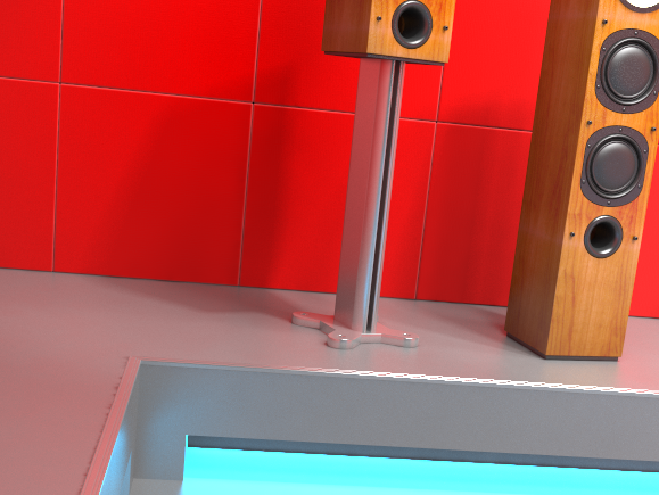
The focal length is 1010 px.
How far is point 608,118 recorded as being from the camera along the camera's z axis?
2253 millimetres

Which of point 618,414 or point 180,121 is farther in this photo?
point 180,121

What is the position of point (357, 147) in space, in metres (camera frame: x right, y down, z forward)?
(0.07, -0.23, 2.33)

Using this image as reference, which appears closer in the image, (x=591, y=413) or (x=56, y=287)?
(x=591, y=413)

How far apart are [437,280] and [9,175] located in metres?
1.19

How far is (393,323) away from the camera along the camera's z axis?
2.54 m

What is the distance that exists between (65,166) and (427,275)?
103 centimetres

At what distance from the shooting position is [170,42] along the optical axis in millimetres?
2677

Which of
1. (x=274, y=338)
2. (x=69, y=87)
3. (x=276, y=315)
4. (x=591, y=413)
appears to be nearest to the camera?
(x=591, y=413)

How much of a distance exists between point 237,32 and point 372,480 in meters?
1.24

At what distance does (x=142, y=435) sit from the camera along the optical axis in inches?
80.0

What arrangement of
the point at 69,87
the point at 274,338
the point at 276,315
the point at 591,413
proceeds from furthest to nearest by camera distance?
the point at 69,87, the point at 276,315, the point at 274,338, the point at 591,413

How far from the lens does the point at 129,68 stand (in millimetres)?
2679

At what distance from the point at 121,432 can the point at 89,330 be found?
0.57 m

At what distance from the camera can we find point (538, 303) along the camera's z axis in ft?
7.77

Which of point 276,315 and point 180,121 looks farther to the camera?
point 180,121

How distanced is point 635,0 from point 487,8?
1.90 ft

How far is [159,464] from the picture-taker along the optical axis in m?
2.04

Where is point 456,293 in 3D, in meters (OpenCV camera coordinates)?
(0.36, 0.13, 2.87)

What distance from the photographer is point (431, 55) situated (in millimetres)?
2218

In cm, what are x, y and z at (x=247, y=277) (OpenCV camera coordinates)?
(-23, 8, 280)

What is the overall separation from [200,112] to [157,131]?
0.13m

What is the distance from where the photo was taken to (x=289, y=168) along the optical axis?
2.76m
